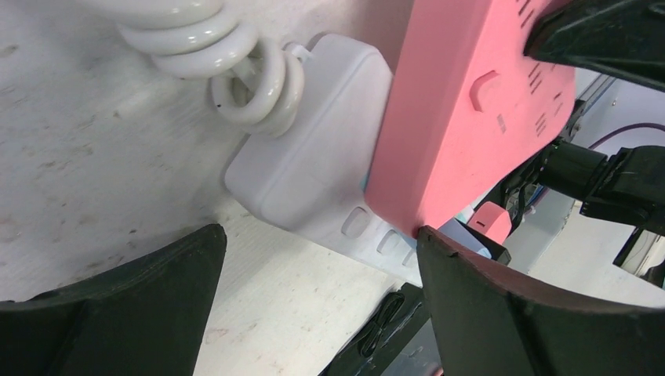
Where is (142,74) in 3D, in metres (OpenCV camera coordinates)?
(-0.060, -0.037, 0.106)

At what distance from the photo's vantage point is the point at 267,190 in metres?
0.12

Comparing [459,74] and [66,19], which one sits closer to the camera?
[66,19]

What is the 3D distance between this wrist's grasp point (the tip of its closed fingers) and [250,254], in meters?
0.05

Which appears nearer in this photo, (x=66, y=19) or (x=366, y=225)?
(x=66, y=19)

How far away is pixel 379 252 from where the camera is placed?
0.19 meters

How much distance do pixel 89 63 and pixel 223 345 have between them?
0.16 meters

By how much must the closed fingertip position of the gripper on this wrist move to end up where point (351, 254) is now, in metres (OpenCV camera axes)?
(0.016, 0.015, 0.024)

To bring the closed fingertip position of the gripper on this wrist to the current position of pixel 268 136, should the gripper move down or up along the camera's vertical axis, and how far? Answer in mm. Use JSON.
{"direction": "up", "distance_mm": 37}

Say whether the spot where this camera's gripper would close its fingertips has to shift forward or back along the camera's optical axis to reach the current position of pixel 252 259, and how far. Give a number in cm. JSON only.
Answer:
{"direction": "forward", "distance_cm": 2.7}

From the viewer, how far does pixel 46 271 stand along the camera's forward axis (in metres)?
0.11

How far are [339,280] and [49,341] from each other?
19.9cm

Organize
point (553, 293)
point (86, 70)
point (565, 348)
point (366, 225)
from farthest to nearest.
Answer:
point (366, 225), point (86, 70), point (553, 293), point (565, 348)

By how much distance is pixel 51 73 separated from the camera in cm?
9.2

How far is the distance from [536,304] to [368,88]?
91mm

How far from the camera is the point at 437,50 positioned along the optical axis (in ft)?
0.38

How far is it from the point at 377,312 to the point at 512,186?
0.747 ft

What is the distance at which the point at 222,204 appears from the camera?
149 millimetres

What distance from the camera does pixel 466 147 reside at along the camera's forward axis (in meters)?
0.14

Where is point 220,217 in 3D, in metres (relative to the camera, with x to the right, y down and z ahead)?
(-0.049, 0.011, 0.151)

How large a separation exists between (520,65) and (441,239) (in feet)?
0.25

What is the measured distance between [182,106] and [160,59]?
0.03 meters

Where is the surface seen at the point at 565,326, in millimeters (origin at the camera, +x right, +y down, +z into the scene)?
(38, 22, 54)

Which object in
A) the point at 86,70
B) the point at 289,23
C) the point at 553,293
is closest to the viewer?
the point at 553,293

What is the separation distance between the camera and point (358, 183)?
0.498 feet

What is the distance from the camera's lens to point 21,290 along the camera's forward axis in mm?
111
